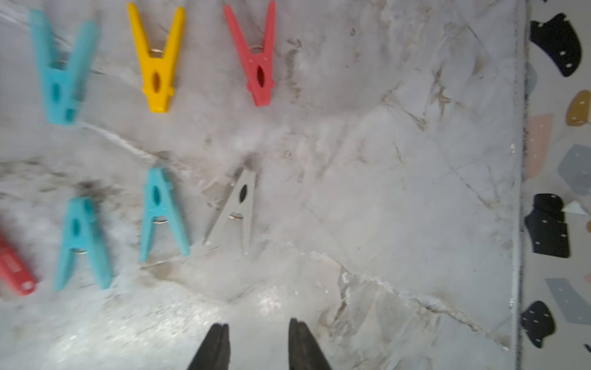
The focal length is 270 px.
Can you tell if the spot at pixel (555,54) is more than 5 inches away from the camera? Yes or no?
Yes
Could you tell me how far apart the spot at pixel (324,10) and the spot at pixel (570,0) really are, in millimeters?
Somewhere around 214 millimeters.
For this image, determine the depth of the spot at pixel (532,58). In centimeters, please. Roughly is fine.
That's 27 centimeters.
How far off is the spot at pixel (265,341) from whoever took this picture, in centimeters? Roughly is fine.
About 20 centimeters.
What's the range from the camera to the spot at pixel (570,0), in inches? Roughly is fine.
Maybe 10 inches.
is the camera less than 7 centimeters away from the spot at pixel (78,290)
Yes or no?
No
